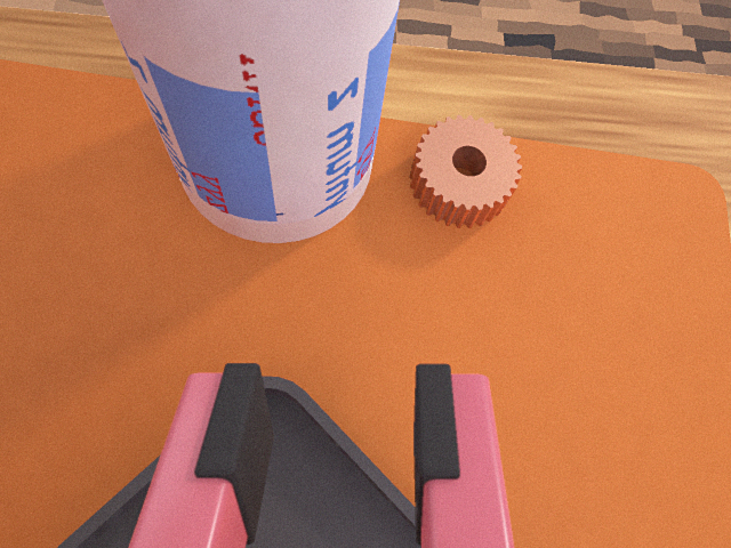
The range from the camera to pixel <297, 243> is 20.4 centimeters.
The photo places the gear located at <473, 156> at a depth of 20.9 centimeters.
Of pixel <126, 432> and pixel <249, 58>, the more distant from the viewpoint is pixel <126, 432>.
